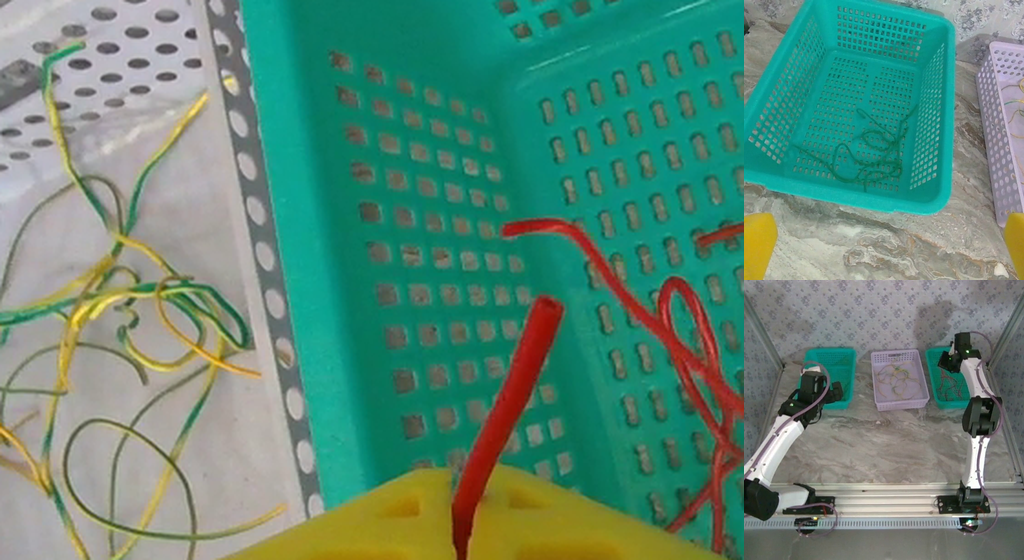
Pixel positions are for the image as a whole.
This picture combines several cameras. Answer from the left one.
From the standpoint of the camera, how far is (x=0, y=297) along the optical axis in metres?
0.37

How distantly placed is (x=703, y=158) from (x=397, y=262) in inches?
4.41

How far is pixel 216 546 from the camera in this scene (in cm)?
29.6

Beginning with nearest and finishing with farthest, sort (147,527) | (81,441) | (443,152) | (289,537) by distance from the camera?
(289,537), (443,152), (147,527), (81,441)

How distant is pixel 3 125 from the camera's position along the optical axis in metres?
0.31

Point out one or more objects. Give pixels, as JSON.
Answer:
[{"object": "red cable", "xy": [506, 407]}]

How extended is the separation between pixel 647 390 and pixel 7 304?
304mm

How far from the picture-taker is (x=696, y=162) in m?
0.22

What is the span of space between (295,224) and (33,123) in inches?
7.83

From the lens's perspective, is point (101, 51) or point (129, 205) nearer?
point (101, 51)

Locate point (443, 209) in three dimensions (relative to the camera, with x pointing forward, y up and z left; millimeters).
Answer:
(204, 20, -21)

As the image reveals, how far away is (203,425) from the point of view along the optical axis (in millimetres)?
304

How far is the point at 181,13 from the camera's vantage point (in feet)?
0.87

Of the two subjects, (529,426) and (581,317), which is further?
(581,317)

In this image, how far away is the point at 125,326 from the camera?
1.083ft

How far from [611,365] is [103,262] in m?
0.23

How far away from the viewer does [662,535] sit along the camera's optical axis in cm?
7.1

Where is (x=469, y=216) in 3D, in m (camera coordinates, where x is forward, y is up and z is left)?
(0.214, 0.019, -0.029)
